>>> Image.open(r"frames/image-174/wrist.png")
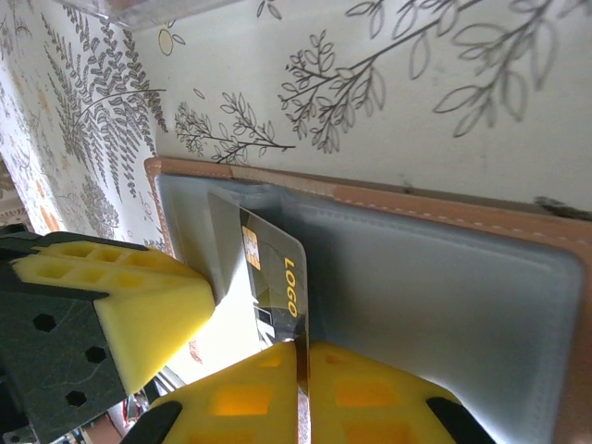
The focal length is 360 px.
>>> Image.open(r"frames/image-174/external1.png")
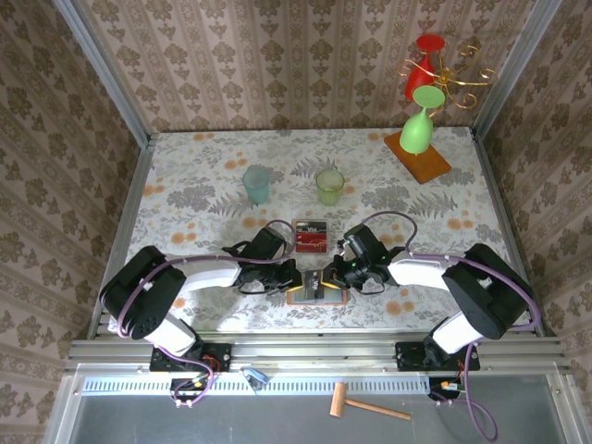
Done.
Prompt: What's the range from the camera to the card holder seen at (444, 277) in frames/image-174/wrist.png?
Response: 2.9 in

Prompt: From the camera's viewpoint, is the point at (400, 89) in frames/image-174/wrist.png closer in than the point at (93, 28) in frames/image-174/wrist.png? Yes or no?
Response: yes

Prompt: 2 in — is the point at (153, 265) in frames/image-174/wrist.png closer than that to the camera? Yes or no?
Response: no

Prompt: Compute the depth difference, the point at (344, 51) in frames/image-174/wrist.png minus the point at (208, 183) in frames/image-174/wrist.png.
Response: -1.9 in

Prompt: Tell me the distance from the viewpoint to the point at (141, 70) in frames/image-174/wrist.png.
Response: 5.3 in

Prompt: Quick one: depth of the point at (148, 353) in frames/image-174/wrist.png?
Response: 4.7 in

